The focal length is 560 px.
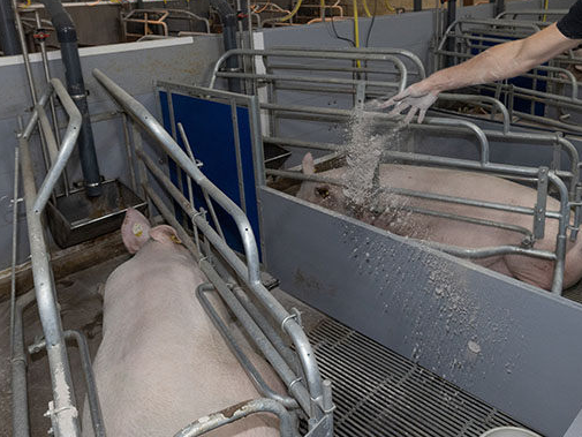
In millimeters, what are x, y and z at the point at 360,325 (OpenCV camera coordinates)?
(349, 507, 2732)

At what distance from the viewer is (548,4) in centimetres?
665

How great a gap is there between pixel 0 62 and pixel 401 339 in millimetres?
2557

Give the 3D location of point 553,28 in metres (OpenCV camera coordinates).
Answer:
(0.85, -0.62, 1.67)

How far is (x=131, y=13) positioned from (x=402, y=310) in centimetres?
690

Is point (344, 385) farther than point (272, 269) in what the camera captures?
No

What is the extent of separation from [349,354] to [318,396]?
1.44 meters

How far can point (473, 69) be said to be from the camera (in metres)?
1.87

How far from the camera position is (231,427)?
62.1 inches

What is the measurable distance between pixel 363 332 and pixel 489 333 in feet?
2.53

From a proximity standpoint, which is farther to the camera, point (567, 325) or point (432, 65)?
point (432, 65)

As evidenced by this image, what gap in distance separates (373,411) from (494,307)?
2.21ft

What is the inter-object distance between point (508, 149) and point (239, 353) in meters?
2.80

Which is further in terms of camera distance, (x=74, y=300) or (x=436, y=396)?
(x=74, y=300)

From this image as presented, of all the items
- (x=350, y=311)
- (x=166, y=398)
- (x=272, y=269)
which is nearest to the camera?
(x=166, y=398)

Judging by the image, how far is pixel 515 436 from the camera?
2.00 metres

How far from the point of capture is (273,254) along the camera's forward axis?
3165 millimetres

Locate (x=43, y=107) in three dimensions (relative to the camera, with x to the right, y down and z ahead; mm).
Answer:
(-1170, -554, 2996)

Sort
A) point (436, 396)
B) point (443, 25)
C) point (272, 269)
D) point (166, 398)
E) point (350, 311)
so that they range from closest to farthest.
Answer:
1. point (166, 398)
2. point (436, 396)
3. point (350, 311)
4. point (272, 269)
5. point (443, 25)

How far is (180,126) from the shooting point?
11.4 feet

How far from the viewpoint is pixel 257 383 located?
5.81 feet

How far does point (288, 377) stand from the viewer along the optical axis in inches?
55.8

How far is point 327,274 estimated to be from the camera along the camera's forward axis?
2798mm
